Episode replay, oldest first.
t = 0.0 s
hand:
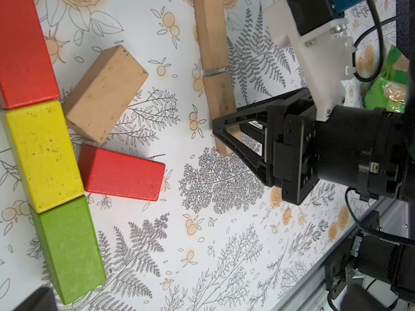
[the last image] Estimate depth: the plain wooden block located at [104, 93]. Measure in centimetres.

19.4 centimetres

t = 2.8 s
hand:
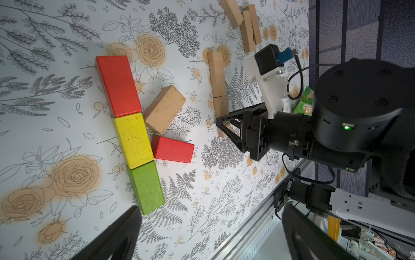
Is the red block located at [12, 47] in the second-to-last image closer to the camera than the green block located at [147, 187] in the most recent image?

Yep

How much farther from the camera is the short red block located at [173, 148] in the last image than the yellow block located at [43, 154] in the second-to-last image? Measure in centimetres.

3.3 centimetres

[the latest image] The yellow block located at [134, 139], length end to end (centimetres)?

5.8 centimetres

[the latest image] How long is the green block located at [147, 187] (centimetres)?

6.0 centimetres

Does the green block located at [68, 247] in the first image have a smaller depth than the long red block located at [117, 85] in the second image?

Nope

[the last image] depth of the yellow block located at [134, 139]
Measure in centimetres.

17.2 centimetres

